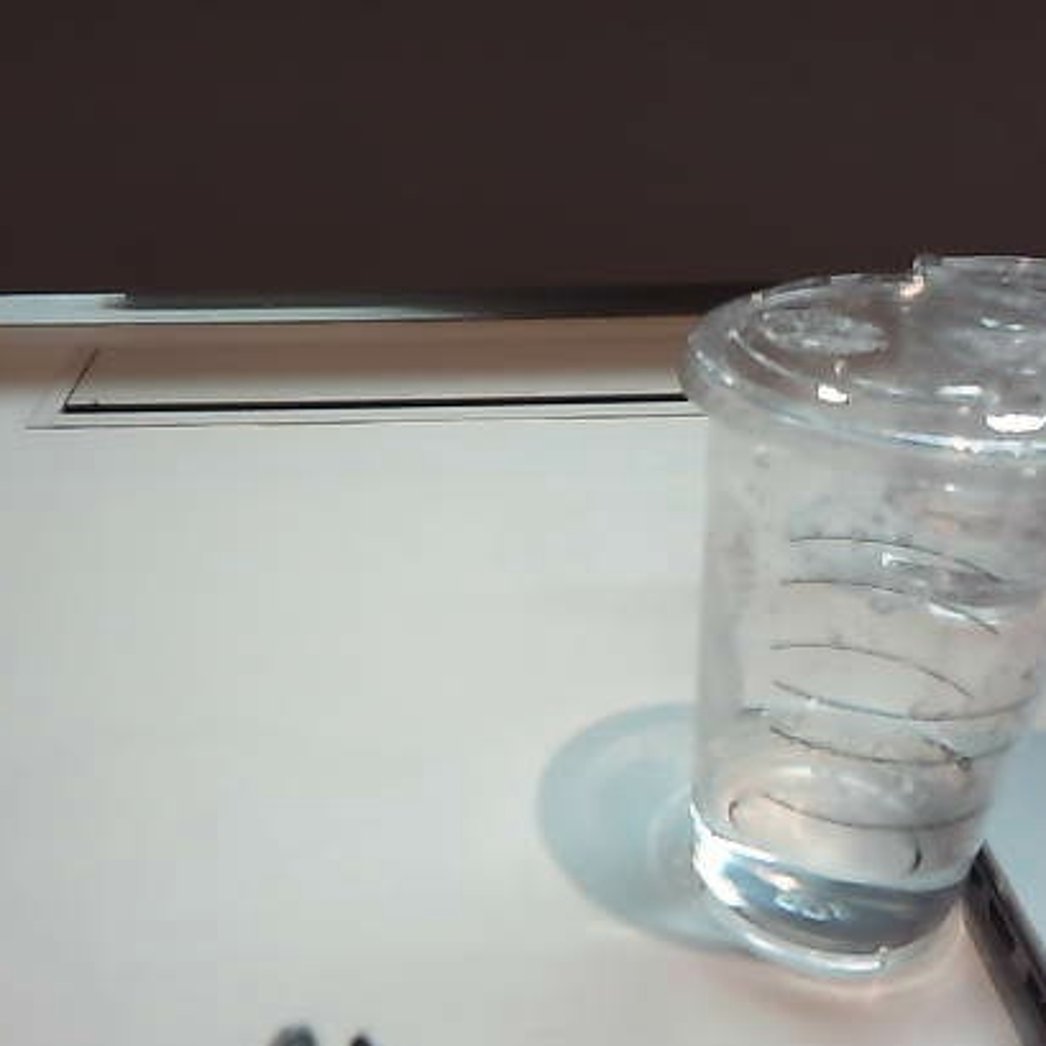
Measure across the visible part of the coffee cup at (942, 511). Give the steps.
Physical span ≈ 15.8 cm
Opposite edges: (935, 928), (947, 258)
Span in pixels = √((947 - 935)² + (928 - 258)²) = 670 px
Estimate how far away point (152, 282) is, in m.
0.669
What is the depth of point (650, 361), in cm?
64.8
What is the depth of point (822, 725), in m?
0.245
